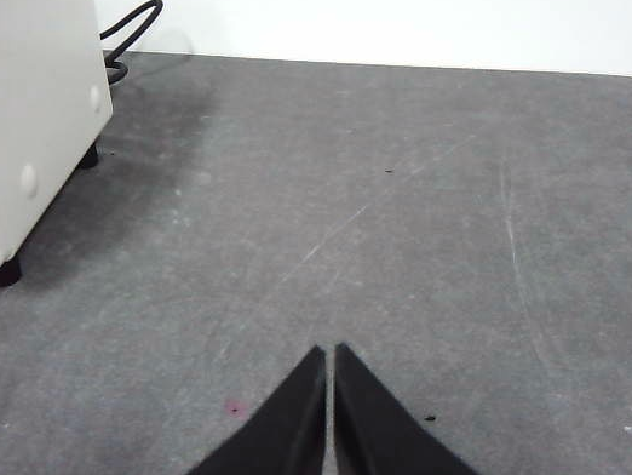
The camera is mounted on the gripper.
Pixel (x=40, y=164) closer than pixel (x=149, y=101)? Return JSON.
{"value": true}
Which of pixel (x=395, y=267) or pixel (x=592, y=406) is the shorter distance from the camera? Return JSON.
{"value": "pixel (x=592, y=406)"}
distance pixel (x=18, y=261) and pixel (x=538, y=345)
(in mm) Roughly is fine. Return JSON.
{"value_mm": 303}
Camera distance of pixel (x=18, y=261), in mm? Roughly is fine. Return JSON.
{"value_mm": 332}
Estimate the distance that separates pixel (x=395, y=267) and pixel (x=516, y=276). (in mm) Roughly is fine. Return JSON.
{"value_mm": 76}
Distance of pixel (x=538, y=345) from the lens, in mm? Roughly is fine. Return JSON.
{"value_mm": 292}
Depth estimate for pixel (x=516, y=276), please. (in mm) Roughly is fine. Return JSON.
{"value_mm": 342}
